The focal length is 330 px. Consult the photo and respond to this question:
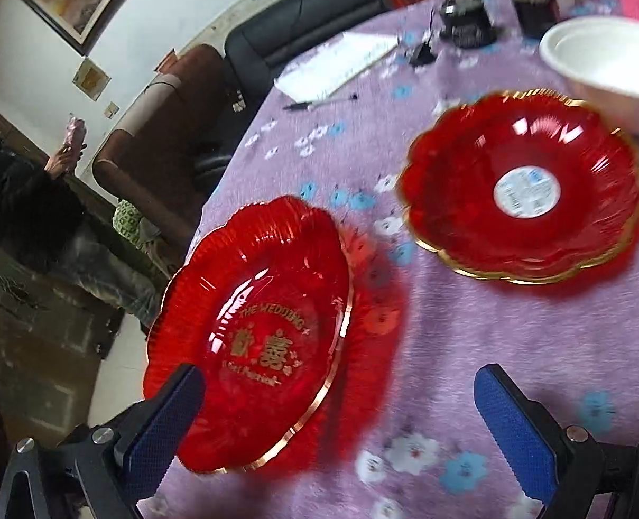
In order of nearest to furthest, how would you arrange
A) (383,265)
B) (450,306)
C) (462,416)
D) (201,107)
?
(462,416)
(450,306)
(383,265)
(201,107)

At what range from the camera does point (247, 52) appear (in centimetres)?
132.3

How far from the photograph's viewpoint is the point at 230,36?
1336mm

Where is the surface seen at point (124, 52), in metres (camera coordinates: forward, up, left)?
(1.518, 1.353, 1.284)

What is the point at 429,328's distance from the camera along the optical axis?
17.7cm

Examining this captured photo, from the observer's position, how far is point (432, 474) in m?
0.13

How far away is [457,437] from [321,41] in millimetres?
1486

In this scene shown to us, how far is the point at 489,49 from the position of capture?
0.929 feet

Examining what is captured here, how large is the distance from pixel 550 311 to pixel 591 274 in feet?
0.11

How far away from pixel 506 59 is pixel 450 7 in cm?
9.7

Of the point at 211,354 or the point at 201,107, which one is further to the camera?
the point at 201,107

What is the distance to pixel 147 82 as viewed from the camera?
1749 millimetres

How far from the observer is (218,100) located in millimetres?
1486

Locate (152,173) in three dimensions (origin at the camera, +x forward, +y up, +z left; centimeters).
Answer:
(117.4, 35.2, 68.3)

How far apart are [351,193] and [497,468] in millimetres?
233

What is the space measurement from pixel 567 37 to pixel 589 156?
0.443 ft

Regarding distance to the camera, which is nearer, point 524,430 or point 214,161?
point 524,430

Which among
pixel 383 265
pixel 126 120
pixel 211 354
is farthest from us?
pixel 126 120

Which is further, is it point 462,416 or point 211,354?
point 211,354

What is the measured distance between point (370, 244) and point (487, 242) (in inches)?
3.35

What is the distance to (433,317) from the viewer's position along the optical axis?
0.18 m

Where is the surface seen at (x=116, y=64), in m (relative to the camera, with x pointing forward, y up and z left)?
(1.597, 1.327, 1.400)

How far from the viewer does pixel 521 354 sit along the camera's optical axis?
5.48 inches
